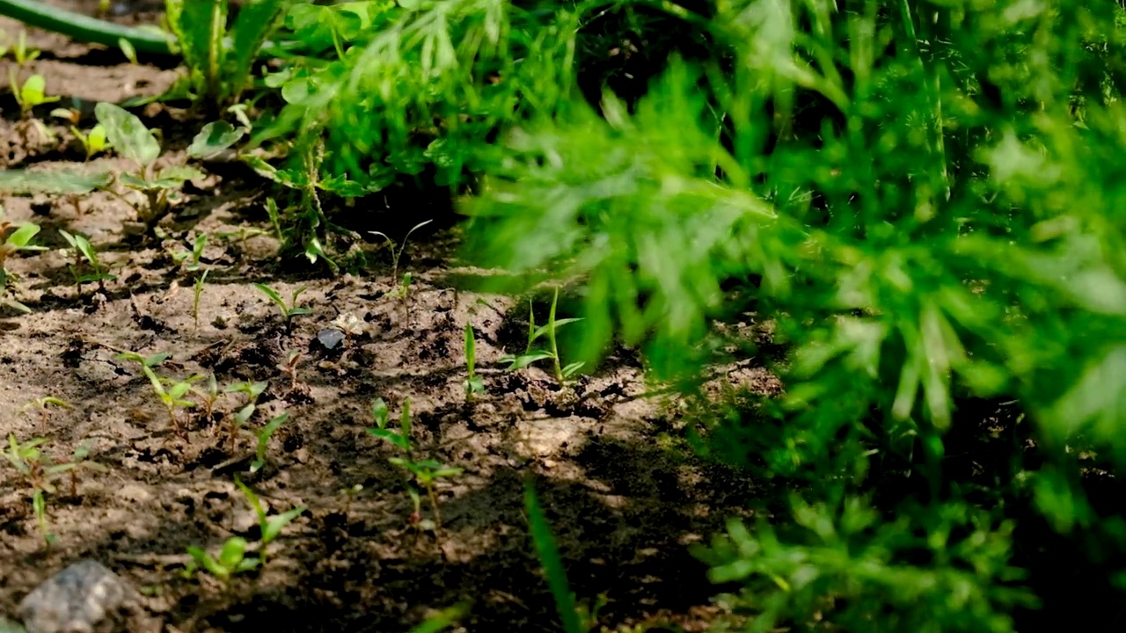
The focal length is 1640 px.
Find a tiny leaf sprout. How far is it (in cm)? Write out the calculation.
Pixel: (551, 345)
Edges: (555, 379), (556, 287)
Apparent size = sqrt((556 - 555)^2 + (379 - 287)^2) = 92 px
Real size: about 4.1 cm
Distance from the camera = focal length * real size / apparent size = 1640 * 4.1 / 92 = 73.1 cm
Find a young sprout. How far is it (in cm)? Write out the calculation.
Pixel: (408, 462)
Edges: (376, 400), (441, 527)
Apparent size = sqrt((441 - 376)^2 + (527 - 400)^2) = 143 px
Real size: about 5.7 cm
Distance from the camera = focal length * real size / apparent size = 1640 * 5.7 / 143 = 65.4 cm
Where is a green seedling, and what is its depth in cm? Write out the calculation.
Pixel: (147, 158)
Edges: (98, 123), (203, 176)
Apparent size = sqrt((203 - 98)^2 + (176 - 123)^2) = 118 px
Real size: about 6.0 cm
Distance from the camera = focal length * real size / apparent size = 1640 * 6.0 / 118 = 83.4 cm
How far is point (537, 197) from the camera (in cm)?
58.2
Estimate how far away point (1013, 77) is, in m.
0.61
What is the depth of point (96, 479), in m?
0.68
